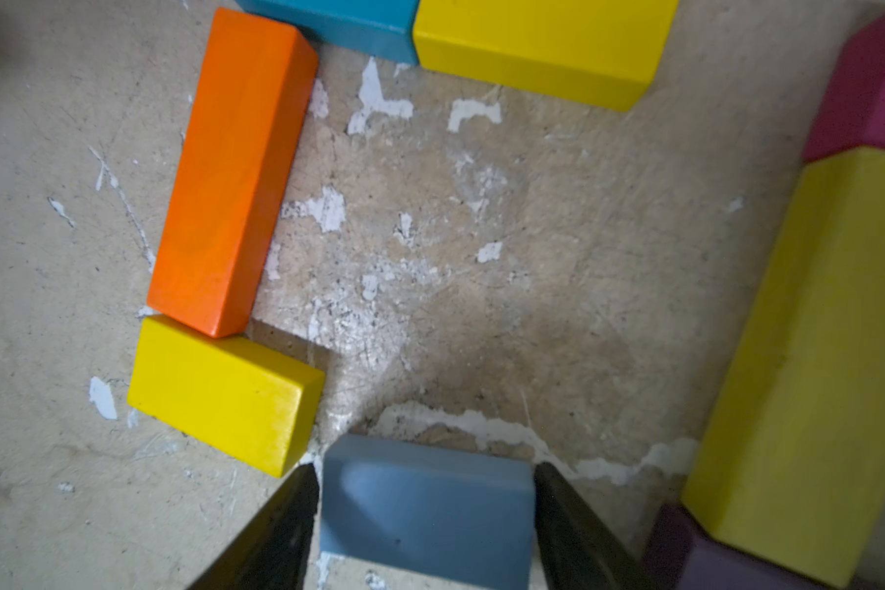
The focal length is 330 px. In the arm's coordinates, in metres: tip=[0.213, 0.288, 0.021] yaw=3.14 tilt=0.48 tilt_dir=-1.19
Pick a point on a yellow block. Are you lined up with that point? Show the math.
Yellow block: at (794, 358)
Spot straight below the gripper: (422, 483)
Offset right in the picture ≈ 0.087 m
Offset up in the picture ≈ 0.038 m
Picture right, in the arm's axes = (cos(yaw), sin(yaw)) = (cos(3.14), sin(3.14)) = (-1.000, 0.002)
Picture up, in the arm's axes = (-sin(yaw), cos(yaw)) = (-0.002, -1.000)
Move = offset right × picture right + offset up × picture up = 0.087 × (-1.000, 0.002) + 0.038 × (-0.002, -1.000) = (-0.087, -0.038) m
Goal = tip + move = (0.213, 0.288) + (-0.087, -0.038) = (0.126, 0.250) m
Distance to move = √((-0.087)² + (-0.038)²) = 0.095 m
Lined up (within 0.02 m)? 0.095 ≥ 0.02, so no
